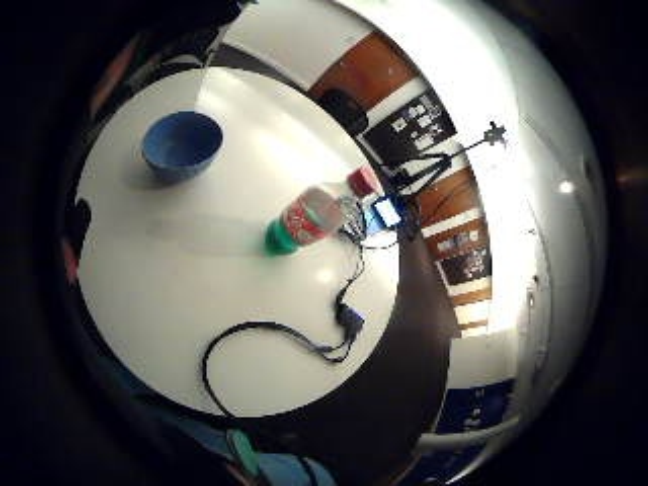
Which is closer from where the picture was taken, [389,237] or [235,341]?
[235,341]

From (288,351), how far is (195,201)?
1.040 ft

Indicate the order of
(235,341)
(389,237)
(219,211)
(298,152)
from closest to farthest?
(235,341) → (219,211) → (298,152) → (389,237)

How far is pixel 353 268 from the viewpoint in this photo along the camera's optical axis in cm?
42.6

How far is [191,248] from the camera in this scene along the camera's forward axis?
0.19 m

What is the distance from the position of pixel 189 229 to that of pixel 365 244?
483 mm

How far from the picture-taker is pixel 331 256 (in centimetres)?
38.7

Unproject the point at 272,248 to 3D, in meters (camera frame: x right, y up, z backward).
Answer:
(-0.108, -0.027, -0.282)

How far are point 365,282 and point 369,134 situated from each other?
369.8cm

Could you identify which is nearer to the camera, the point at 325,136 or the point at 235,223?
the point at 235,223

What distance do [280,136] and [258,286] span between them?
45.9cm

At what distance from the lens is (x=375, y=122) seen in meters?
2.81

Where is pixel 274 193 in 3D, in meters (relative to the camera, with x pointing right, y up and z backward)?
(-0.128, 0.096, -0.341)

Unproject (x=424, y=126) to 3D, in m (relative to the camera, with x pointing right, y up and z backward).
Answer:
(2.115, 2.392, -2.563)

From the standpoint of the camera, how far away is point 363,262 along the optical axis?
0.45m

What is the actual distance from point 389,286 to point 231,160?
23.78 inches

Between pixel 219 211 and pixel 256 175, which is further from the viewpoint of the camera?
pixel 256 175

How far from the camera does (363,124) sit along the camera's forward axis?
1.42m

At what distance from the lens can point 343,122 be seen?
4.595 ft

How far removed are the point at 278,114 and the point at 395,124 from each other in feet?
11.20

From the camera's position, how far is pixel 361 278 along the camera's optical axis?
0.43 metres

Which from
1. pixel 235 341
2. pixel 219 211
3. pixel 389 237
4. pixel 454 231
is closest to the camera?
pixel 235 341

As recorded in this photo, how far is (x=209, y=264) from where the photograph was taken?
0.20m
